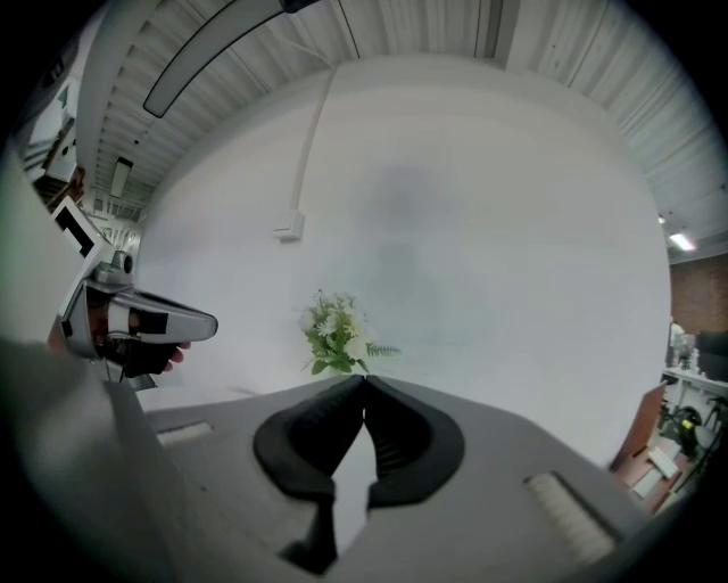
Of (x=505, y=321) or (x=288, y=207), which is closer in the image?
(x=505, y=321)

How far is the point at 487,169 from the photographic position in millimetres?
384

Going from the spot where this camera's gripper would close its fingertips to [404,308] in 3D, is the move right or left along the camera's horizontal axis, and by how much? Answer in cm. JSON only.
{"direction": "right", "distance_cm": 10.2}

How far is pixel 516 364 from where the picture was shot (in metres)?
0.34

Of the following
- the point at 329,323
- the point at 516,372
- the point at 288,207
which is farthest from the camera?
the point at 288,207

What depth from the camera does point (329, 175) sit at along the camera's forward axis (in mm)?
499

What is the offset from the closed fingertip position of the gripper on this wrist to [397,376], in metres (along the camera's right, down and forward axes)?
(0.087, 0.166, 0.310)

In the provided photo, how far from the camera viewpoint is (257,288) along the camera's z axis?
1.764 feet

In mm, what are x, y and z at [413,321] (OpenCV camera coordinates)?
(117, 74, 417)

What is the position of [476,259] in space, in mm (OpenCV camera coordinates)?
(276, -84, 387)

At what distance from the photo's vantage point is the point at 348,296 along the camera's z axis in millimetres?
458

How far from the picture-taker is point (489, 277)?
0.38m

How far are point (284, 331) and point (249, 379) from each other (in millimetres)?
275

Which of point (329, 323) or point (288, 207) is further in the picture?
point (288, 207)

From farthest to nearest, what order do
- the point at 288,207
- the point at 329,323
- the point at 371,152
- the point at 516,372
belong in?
the point at 288,207 > the point at 371,152 > the point at 516,372 > the point at 329,323

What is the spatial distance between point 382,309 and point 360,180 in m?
0.39

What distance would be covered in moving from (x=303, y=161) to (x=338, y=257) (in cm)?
43.0

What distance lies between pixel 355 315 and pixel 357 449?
337 mm

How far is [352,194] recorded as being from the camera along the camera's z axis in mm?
475

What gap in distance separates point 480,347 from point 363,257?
383 mm

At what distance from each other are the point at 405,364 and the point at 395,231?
1.147 feet

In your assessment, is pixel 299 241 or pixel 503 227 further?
pixel 299 241

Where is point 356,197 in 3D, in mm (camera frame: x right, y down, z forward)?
(-30, -282, 472)

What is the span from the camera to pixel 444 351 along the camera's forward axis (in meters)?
0.39

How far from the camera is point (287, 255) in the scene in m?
0.52

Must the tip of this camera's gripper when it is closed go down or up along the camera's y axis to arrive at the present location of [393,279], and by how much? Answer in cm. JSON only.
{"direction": "up", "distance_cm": 8.5}

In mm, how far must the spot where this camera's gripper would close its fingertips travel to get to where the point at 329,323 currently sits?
193
